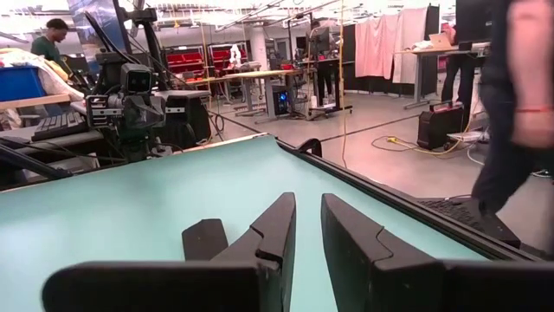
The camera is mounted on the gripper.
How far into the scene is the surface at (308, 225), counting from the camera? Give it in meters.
0.404 m, roughly.

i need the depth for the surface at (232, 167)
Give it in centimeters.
Depth: 66.2 cm.

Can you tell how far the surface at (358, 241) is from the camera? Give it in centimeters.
Depth: 6.7 cm.

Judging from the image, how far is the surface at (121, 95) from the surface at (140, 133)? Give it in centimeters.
Straight line: 18.6 cm.

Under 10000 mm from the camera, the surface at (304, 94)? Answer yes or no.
yes

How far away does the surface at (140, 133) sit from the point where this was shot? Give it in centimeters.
The surface at (140, 133) sits about 69.9 cm away.

